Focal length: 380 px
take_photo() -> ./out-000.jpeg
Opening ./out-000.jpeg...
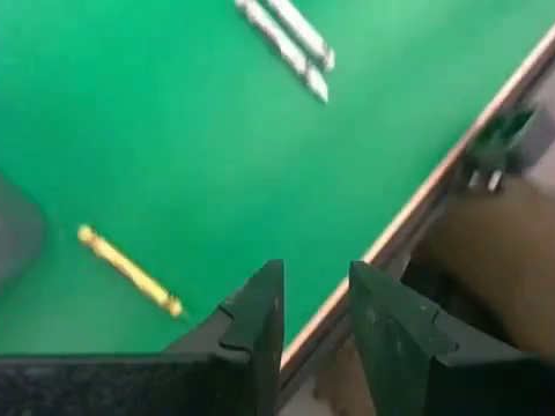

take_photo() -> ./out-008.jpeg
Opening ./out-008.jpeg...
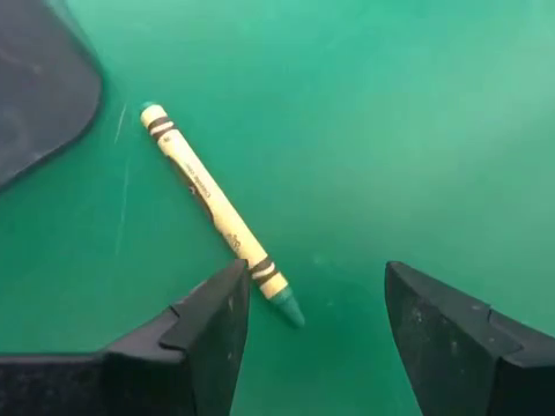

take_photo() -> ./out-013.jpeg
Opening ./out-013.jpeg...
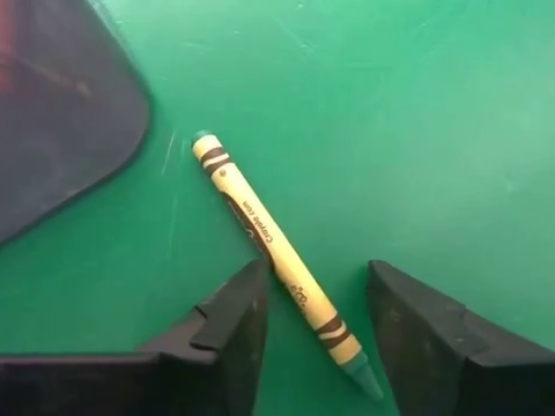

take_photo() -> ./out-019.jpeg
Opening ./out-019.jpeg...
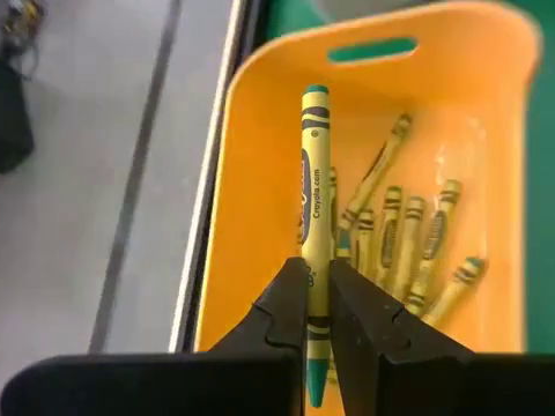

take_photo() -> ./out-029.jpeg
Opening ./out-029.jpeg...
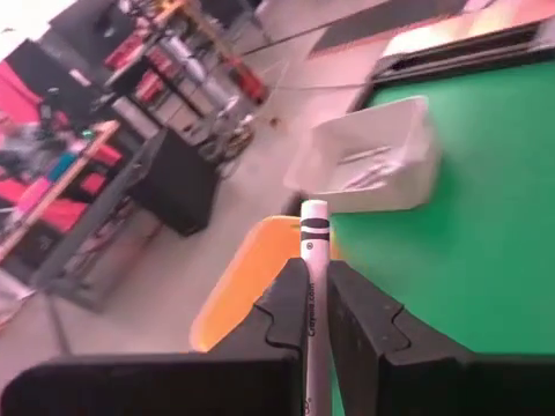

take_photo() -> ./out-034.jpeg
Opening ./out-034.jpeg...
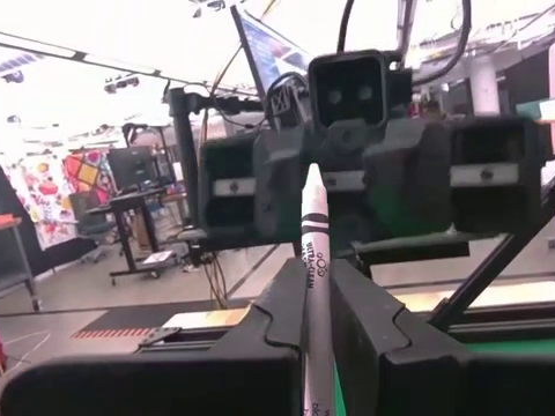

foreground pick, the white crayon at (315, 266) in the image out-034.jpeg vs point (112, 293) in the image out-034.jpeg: white crayon at (315, 266) in the image out-034.jpeg
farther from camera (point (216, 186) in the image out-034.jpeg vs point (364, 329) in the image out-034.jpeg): point (216, 186) in the image out-034.jpeg
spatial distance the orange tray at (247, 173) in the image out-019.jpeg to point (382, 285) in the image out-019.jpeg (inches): 4.0
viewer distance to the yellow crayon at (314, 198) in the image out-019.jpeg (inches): 4.2
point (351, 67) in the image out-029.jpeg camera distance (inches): 109.2
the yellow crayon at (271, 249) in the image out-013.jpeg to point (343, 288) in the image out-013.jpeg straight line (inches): 1.0
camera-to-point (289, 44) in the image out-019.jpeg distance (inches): 7.6
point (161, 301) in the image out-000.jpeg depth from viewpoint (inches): 9.7
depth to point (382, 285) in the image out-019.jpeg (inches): 8.6
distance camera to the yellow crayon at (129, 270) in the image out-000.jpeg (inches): 9.5
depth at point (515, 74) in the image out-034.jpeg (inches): 163.1
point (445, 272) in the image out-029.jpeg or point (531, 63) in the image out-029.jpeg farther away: point (531, 63) in the image out-029.jpeg
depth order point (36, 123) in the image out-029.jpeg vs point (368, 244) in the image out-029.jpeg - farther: point (36, 123) in the image out-029.jpeg
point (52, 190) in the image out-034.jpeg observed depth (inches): 207.5
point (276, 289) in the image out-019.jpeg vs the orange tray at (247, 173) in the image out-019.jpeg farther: orange tray at (247, 173) in the image out-019.jpeg
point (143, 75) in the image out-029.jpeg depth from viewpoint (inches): 126.6
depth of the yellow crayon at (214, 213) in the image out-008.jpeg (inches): 5.0
